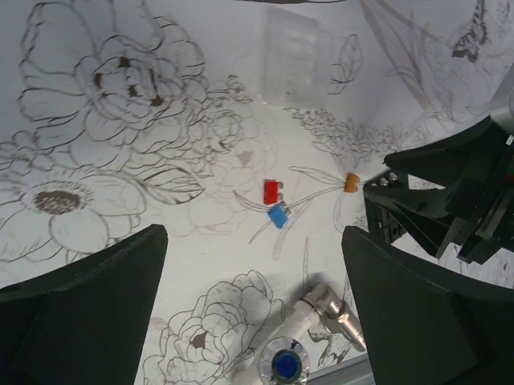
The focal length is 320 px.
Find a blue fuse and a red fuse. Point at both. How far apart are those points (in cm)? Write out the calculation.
Blue fuse: pixel (277, 214), depth: about 27.2 cm
Red fuse: pixel (271, 196), depth: about 26.5 cm
Offset across the image: about 1.7 cm
Depth offset = 27.2 - 26.5 = 0.7 cm
Distance = sqrt(offset across the image^2 + depth offset^2) = sqrt(1.7^2 + 0.7^2) = 1.8 cm
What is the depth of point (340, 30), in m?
0.273
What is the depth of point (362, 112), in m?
0.307
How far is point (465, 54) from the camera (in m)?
0.382
